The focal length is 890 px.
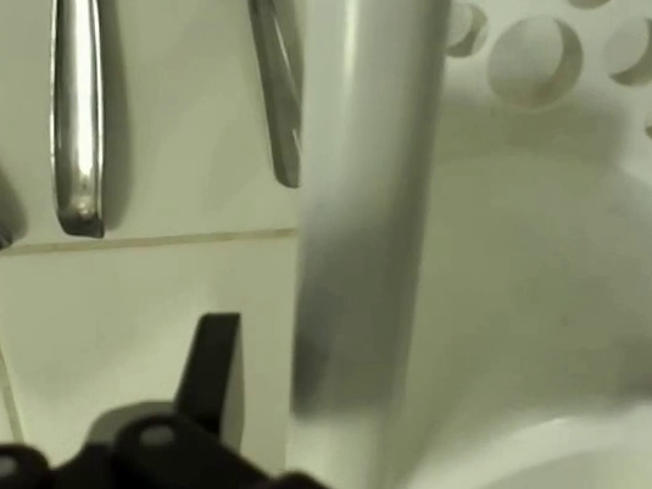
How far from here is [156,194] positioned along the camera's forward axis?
0.26 metres

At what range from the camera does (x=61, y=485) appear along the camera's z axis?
0.11 metres

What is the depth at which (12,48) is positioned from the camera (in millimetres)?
233

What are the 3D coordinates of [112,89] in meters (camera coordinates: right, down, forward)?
(-0.058, -0.042, 0.240)

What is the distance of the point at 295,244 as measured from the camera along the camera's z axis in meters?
0.27

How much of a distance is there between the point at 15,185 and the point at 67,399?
79mm

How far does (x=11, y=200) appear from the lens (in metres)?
0.26

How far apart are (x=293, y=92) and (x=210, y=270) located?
6.3 centimetres

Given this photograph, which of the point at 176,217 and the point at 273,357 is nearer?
the point at 176,217

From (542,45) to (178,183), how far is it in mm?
108

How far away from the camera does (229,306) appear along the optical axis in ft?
0.92

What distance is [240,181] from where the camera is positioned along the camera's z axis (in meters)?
0.26

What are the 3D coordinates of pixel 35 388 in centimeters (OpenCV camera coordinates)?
(-9.5, 4.7, 29.1)

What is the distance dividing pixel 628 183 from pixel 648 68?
0.03 metres

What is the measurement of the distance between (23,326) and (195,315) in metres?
0.05

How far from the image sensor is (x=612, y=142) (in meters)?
0.25

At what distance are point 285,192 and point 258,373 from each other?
0.223ft

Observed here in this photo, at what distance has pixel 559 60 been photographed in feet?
0.78

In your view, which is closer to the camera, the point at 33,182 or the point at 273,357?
the point at 33,182

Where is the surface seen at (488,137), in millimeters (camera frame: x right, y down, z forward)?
(44, -29, 245)
